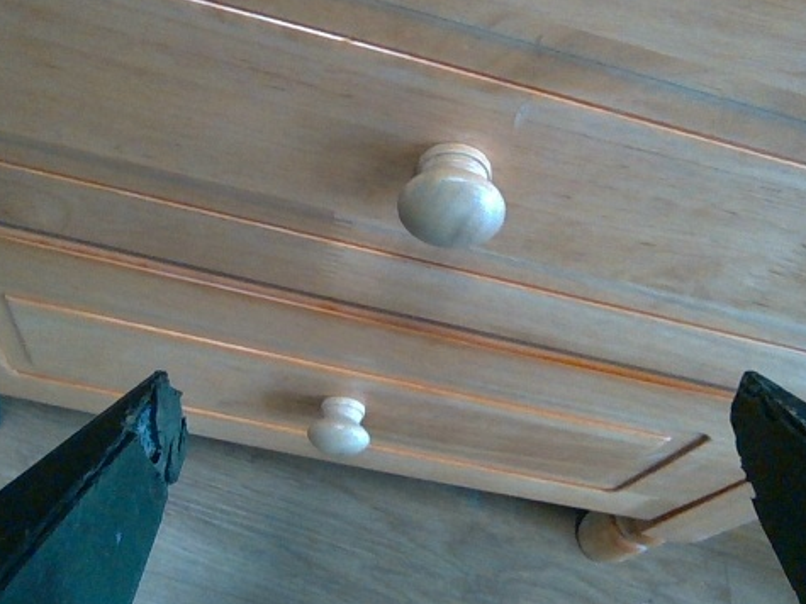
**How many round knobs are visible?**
There are two round knobs visible.

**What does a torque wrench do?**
It tightens a nut or bolt to a chosen amount of turning force.

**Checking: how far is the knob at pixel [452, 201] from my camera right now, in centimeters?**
About 15.5 cm.

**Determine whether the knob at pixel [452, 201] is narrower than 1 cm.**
No.

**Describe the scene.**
A piece of light brown wooden furniture with panelled fronts and rounded fittings stands on a greyish wood-look floor. It is seen at a tilt from above, with a short rounded foot at the lower right. Dark gripper fingers reach in from the left and right edges.

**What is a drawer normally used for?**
A drawer is normally used for storing things such as clothes or household items.

